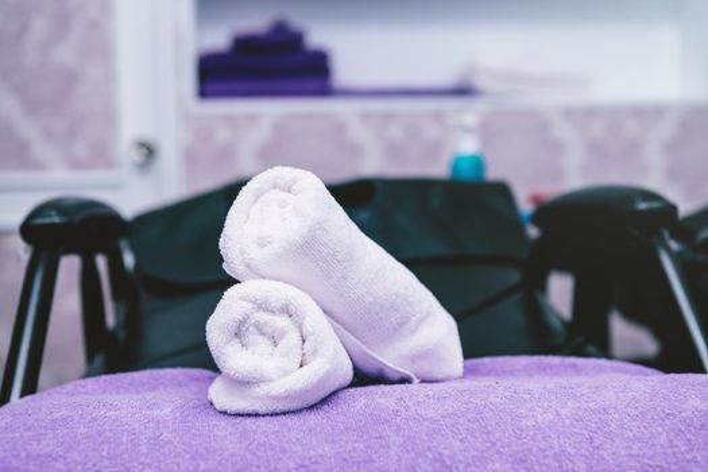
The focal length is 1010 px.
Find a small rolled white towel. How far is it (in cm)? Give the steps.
Location: (339, 275)
Opposite edges: (242, 192), (460, 375)
Apparent size = √((460 - 242)² + (375 - 192)²) = 285 px
Real size ≈ 22.6 cm
Depth = focal length · real size / apparent size = 1010 · 22.6 / 285 = 80.1 cm
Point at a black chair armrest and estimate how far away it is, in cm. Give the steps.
Location: (606, 211)
Opposite edges: (533, 215), (676, 208)
Apparent size = √((676 - 533)² + (215 - 208)²) = 143 px
Real size ≈ 13.9 cm
Depth = focal length · real size / apparent size = 1010 · 13.9 / 143 = 98.2 cm
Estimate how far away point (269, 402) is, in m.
0.756
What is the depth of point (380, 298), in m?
0.803
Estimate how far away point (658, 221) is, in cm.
94.7
